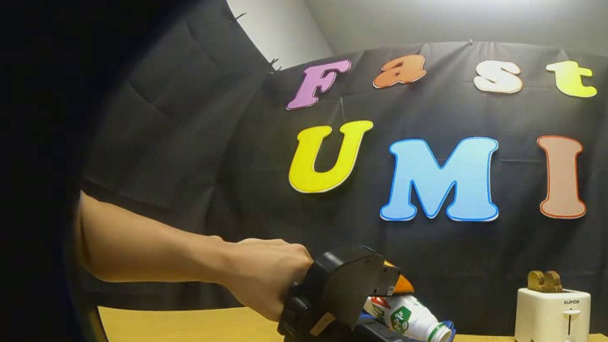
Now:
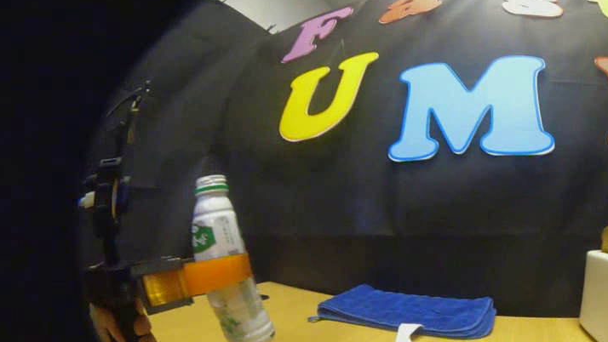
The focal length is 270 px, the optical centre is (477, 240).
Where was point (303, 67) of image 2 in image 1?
[307, 120]
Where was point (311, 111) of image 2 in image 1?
[317, 167]
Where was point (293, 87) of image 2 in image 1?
[299, 139]
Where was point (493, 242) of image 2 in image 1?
[453, 281]
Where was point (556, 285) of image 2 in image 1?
[500, 311]
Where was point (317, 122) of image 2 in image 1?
[323, 179]
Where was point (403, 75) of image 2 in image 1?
[392, 147]
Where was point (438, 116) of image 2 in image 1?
[417, 187]
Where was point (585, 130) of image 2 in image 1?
[524, 199]
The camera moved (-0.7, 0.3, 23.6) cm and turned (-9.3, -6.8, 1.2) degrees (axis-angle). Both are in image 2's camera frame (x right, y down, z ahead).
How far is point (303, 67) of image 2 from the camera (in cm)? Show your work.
In image 1: (307, 120)
Lens distortion: too large to triangulate
Depth ≈ 59.5 cm
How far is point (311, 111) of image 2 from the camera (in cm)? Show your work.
In image 1: (317, 167)
Lens distortion: too large to triangulate
Depth ≈ 58.1 cm
